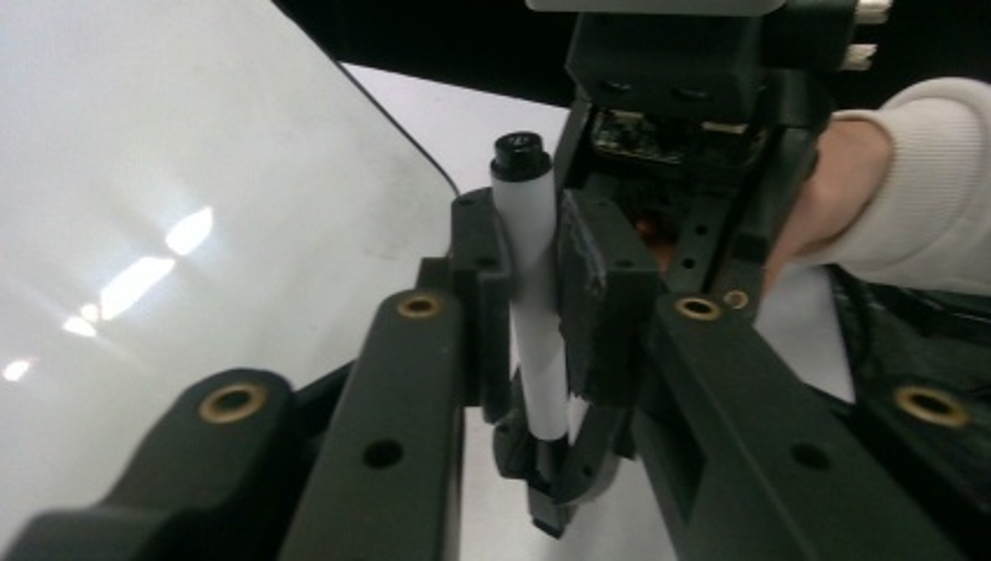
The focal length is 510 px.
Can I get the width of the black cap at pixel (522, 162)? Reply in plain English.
The black cap at pixel (522, 162) measures 1.0 centimeters across.
